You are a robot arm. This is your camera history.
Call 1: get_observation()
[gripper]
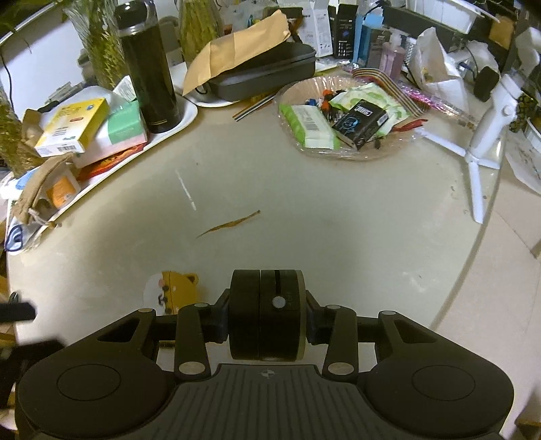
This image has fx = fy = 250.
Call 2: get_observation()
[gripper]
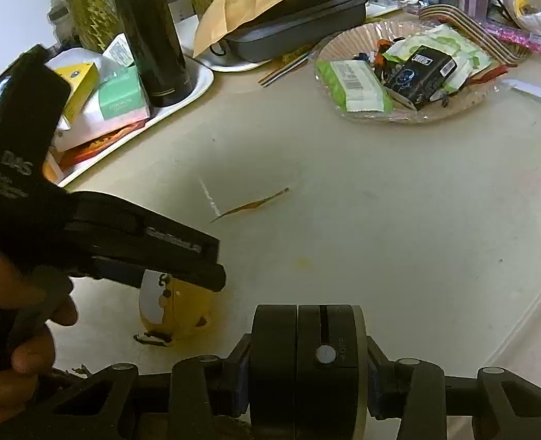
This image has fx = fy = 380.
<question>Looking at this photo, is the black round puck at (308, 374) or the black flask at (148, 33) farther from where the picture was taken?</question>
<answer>black flask</answer>
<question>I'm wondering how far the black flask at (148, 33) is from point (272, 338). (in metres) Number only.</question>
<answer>0.442</answer>
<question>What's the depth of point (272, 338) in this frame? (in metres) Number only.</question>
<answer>0.105</answer>
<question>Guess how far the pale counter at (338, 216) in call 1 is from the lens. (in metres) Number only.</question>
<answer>0.289</answer>
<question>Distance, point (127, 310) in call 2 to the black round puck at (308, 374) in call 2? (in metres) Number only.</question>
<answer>0.258</answer>
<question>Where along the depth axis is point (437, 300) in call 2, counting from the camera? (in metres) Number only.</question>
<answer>0.266</answer>
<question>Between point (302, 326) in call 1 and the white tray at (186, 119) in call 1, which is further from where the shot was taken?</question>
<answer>white tray at (186, 119) in call 1</answer>
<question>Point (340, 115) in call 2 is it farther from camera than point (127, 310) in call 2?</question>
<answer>Yes</answer>
